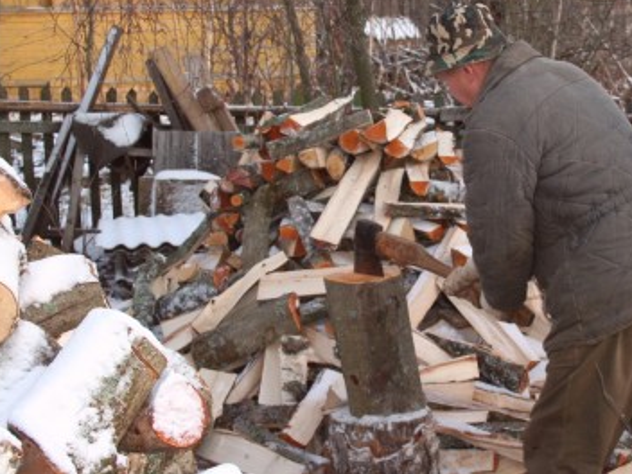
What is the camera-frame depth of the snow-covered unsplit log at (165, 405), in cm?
274.4
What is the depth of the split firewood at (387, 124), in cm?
562.5
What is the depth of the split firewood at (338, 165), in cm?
573.6
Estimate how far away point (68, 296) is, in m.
3.199
